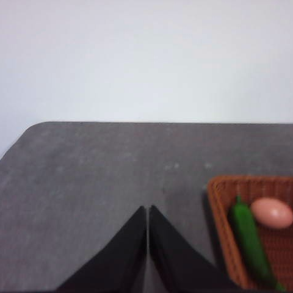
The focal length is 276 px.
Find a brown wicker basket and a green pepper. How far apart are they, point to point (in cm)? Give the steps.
Brown wicker basket: pixel (220, 226), depth ~ 36.1 cm
Green pepper: pixel (249, 238), depth ~ 37.4 cm
Offset across the image ~ 4.7 cm
Depth offset = 37.4 - 36.1 = 1.3 cm
Straight-line distance = sqrt(offset across the image**2 + depth offset**2) = sqrt(4.7**2 + 1.3**2) = 4.9 cm
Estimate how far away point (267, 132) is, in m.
0.75
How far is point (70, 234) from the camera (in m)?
0.44
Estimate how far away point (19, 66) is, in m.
0.71
